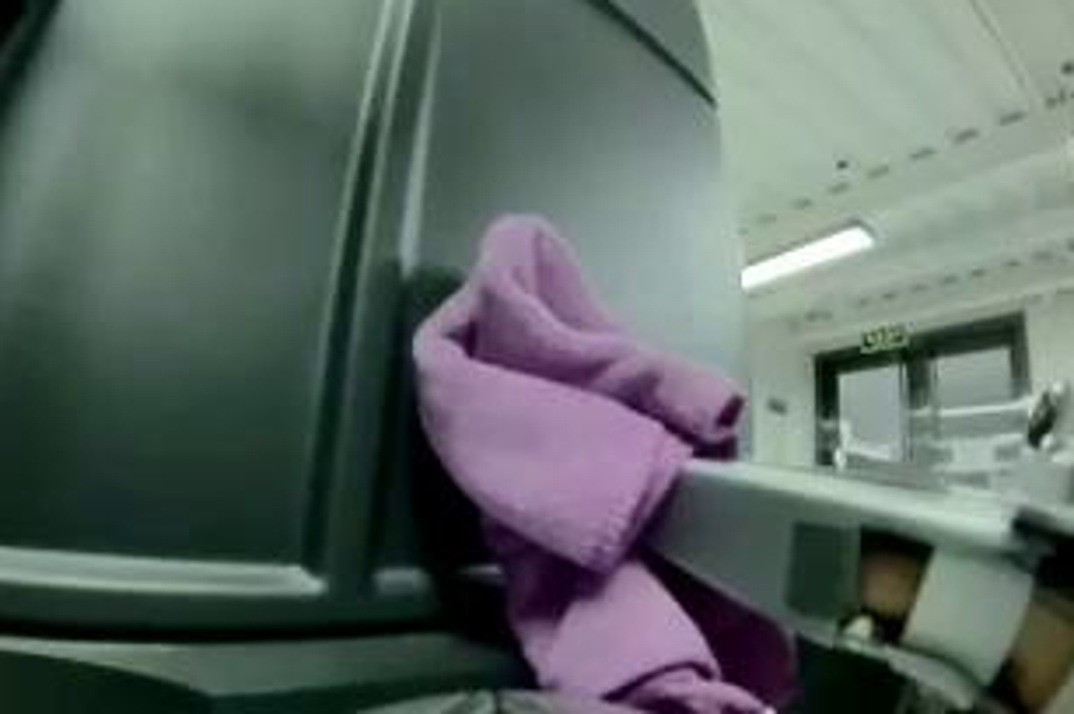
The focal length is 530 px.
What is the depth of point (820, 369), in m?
3.73
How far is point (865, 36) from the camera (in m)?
1.44
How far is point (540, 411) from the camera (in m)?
0.14
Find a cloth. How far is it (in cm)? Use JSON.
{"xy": [578, 467], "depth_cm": 13.2}
